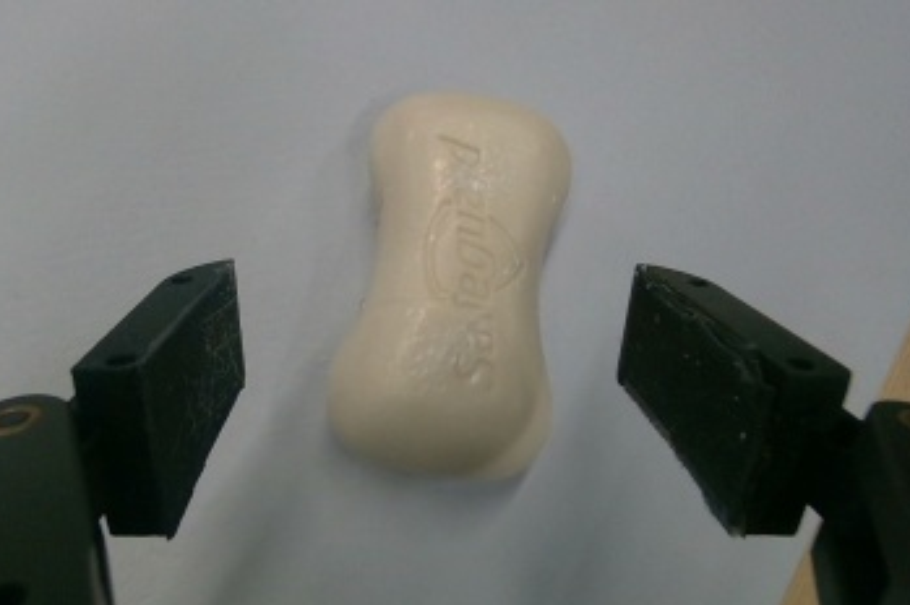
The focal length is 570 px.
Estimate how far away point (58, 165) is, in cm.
15.5
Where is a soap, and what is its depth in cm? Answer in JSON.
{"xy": [449, 280], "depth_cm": 12.1}
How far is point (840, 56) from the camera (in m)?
0.181
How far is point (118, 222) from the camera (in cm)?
15.2
